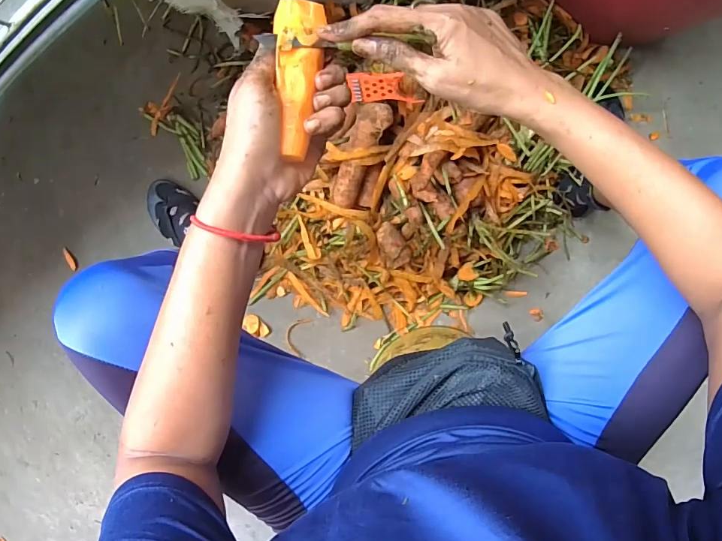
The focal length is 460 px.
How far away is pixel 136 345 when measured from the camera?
318 mm

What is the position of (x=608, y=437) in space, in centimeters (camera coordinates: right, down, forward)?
(24.0, 15.3, 37.5)

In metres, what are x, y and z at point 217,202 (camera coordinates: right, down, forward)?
(-0.093, -0.046, 0.292)

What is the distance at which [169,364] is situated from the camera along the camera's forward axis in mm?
292

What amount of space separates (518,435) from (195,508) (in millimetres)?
253

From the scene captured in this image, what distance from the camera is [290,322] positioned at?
2.808ft

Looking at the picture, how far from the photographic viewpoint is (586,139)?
0.911 feet

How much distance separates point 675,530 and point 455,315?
2.252 ft

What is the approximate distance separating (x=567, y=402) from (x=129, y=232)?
82.4cm

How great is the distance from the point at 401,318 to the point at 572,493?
0.65m

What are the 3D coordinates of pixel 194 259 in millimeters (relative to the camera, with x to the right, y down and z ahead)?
(-111, -9, 297)

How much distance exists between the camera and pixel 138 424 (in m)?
0.28

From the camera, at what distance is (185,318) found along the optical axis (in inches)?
11.68

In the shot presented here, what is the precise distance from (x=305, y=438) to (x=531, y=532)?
0.900 feet

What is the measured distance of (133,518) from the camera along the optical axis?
213mm

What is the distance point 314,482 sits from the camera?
1.319ft

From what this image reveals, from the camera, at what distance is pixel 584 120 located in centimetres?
27.4
